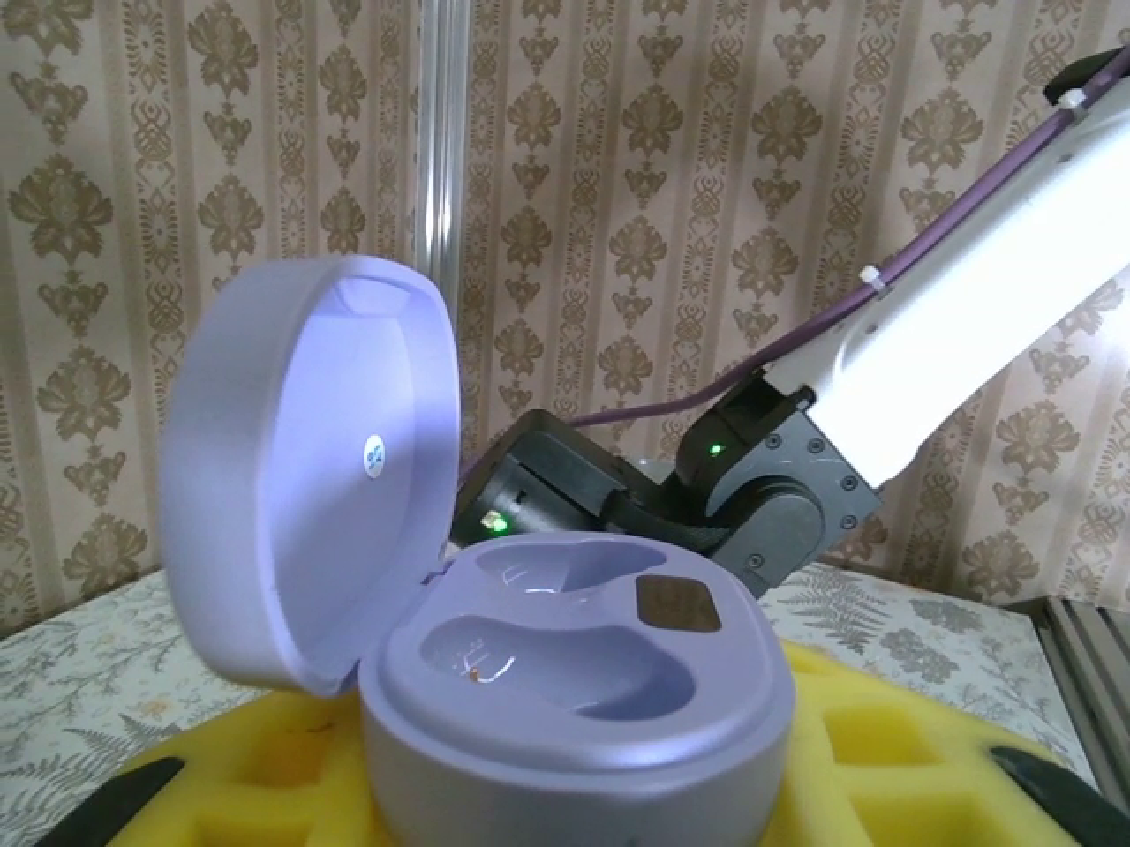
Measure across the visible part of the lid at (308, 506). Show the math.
True size ≈ 3.7 cm
Edges: (308, 260), (308, 690)
Size in the image = 690 - 260 = 430 px
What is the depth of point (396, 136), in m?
0.779
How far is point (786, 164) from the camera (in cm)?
69.4
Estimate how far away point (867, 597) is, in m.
0.648
